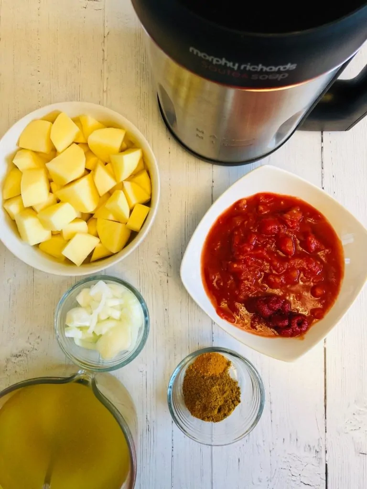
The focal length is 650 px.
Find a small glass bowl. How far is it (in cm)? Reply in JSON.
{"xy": [236, 418], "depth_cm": 62.5}
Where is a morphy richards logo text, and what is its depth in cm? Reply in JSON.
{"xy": [242, 66], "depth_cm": 39.8}
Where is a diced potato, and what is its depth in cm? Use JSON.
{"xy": [80, 194], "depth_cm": 57.4}
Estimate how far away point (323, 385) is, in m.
0.631
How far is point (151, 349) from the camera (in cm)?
62.4
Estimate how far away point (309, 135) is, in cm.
63.6
